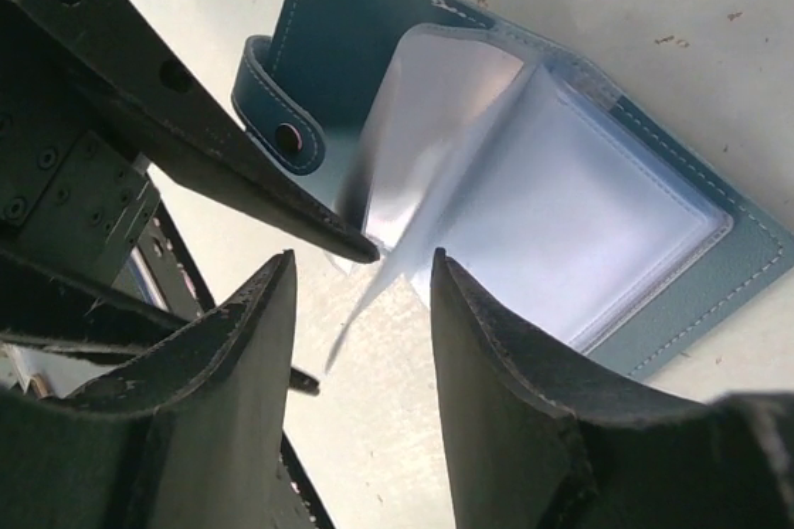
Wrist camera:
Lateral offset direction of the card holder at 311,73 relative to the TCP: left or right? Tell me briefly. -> The card holder at 311,73 lies to the gripper's left.
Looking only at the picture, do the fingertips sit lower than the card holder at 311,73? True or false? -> True.
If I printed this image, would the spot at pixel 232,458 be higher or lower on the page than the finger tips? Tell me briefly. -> In the image, the spot at pixel 232,458 appears lower than the finger tips.
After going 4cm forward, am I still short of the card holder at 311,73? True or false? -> True.
